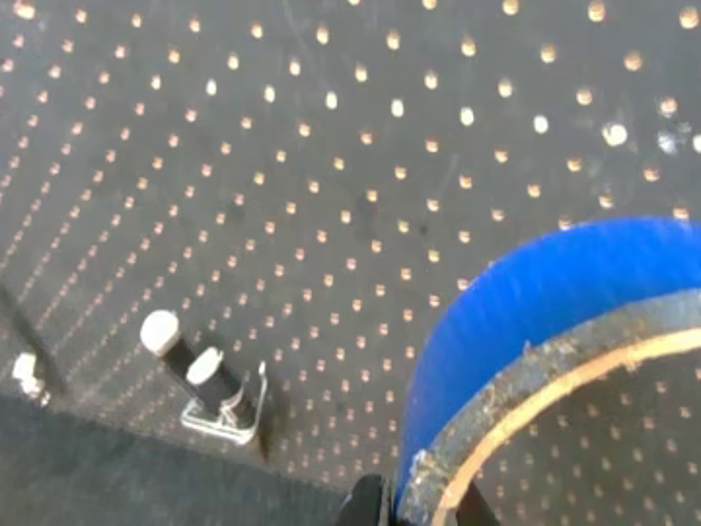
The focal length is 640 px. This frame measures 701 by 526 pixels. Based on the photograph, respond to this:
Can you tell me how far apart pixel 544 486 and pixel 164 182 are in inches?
10.16

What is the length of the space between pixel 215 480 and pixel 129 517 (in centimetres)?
6.0

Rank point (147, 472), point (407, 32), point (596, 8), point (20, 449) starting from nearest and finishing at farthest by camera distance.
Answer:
1. point (596, 8)
2. point (407, 32)
3. point (147, 472)
4. point (20, 449)

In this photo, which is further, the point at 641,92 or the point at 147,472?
the point at 147,472

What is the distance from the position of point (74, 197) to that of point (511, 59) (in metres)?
0.24

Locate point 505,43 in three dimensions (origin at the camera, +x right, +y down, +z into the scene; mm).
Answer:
(51, -72, 207)

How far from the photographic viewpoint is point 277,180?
284mm

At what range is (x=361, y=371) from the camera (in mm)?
344

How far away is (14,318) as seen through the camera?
45.6 centimetres

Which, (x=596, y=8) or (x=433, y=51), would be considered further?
(x=433, y=51)

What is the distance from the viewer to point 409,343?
1.034ft

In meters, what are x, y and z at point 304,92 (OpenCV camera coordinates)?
(-0.017, -0.065, 0.252)

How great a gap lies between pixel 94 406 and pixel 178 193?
25.7cm

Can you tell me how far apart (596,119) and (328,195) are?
0.12 meters

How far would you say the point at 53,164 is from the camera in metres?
0.34

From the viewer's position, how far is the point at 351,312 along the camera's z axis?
317 millimetres

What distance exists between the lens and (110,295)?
1.283ft

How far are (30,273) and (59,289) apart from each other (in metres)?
0.02

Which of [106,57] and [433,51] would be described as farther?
[106,57]

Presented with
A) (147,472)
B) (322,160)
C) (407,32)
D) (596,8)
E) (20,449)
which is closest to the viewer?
(596,8)

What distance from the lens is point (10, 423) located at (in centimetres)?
52.1

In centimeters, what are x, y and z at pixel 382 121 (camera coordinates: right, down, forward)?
(1.3, -5.3, 24.5)

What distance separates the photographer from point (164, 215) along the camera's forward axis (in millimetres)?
327
